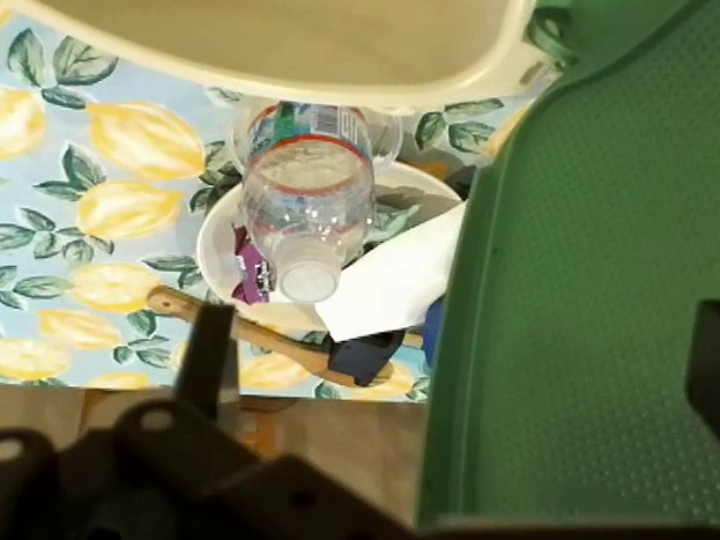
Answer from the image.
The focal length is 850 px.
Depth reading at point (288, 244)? 15.0 inches
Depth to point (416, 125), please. 23.8 inches
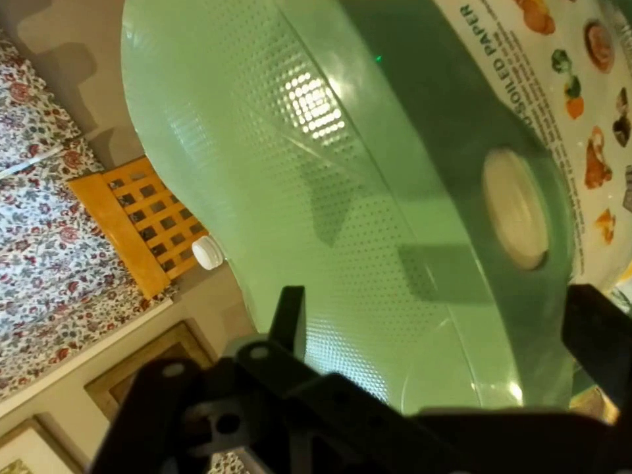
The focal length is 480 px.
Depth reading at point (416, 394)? 7.7 inches
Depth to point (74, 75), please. 66.1 inches
